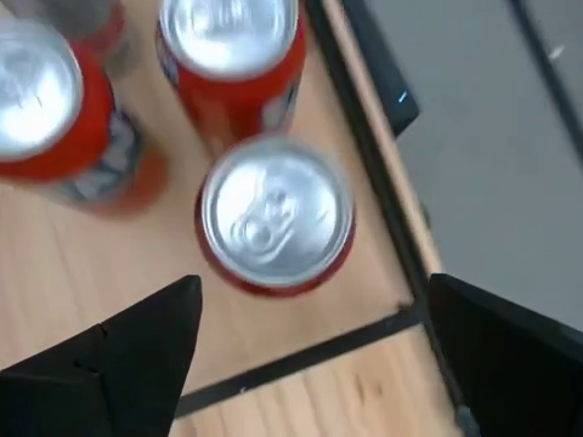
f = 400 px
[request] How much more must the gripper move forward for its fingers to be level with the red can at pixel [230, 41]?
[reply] 77 mm.
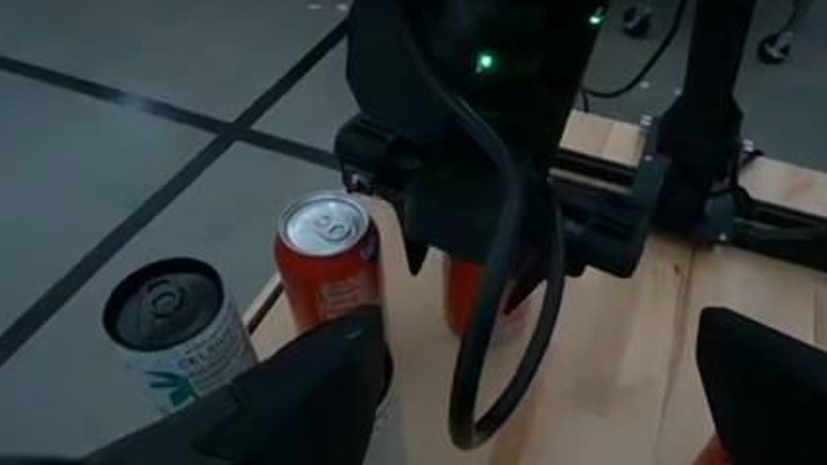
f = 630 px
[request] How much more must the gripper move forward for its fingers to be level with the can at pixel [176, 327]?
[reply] 159 mm.
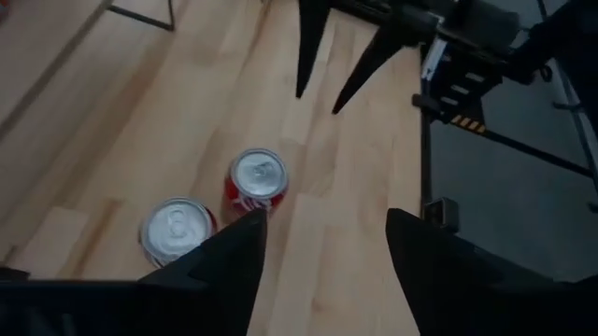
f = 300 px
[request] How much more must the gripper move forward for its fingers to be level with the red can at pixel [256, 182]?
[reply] 168 mm.
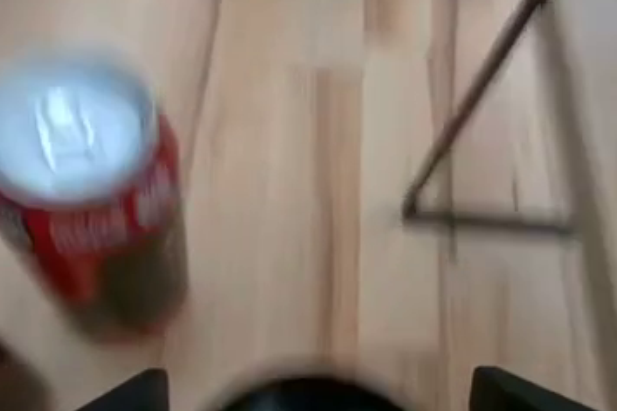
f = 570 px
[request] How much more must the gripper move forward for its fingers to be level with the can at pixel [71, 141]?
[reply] 75 mm.
